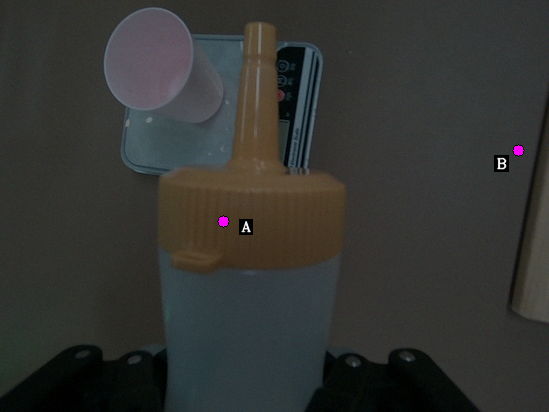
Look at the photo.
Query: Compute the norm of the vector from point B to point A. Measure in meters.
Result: 0.321 m
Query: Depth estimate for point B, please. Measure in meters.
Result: 0.294 m
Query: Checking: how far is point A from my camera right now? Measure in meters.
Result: 0.075 m
